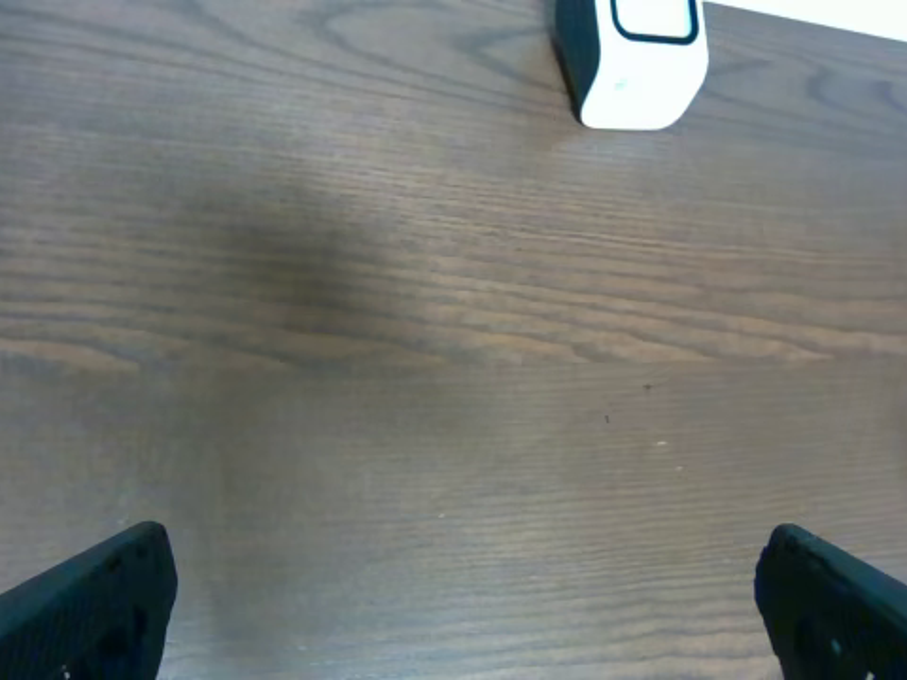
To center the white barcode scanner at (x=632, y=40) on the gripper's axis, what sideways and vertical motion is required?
The gripper should go 110 millimeters right and 73 millimeters up.

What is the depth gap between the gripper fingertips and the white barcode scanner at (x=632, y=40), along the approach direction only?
380 millimeters more.

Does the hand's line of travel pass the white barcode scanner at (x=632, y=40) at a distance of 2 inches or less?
no

